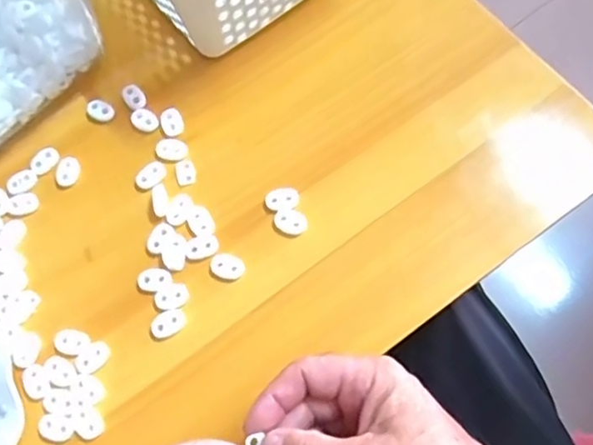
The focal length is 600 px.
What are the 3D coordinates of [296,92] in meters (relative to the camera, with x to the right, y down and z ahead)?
(0.000, -0.101, 0.469)

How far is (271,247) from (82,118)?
0.606 feet

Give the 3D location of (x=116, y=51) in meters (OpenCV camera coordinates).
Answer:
(-0.148, -0.140, 0.489)

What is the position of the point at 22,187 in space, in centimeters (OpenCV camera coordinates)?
(-20.5, -2.6, 44.7)

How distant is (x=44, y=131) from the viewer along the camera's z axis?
1.527ft

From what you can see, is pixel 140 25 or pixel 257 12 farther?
pixel 140 25

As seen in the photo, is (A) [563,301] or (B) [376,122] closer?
(B) [376,122]

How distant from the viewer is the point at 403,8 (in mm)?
475

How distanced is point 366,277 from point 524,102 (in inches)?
6.98

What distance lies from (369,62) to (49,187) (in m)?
0.263

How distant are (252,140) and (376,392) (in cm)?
21.9

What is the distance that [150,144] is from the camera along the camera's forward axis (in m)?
0.456

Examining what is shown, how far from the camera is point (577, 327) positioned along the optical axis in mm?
1065

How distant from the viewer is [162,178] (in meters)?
0.439

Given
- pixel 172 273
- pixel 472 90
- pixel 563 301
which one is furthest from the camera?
pixel 563 301

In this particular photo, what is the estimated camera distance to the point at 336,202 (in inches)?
17.42

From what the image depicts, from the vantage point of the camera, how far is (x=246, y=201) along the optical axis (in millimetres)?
434

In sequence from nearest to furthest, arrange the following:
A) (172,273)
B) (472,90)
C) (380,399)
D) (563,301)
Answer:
(380,399)
(172,273)
(472,90)
(563,301)

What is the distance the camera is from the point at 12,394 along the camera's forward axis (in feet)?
1.241

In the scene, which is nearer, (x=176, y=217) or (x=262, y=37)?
(x=176, y=217)

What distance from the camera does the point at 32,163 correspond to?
1.486 ft

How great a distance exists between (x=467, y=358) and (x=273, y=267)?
15.2cm

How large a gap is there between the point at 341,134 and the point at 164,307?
0.185m
